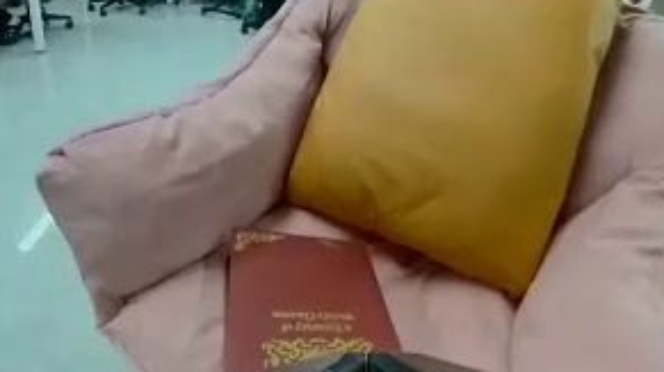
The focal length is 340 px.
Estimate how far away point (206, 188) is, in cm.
34.2
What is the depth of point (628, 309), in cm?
27.7
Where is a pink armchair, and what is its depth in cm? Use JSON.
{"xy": [147, 195], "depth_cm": 29.1}
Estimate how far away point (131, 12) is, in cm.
265.8
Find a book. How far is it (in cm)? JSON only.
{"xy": [300, 297], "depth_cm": 34.0}
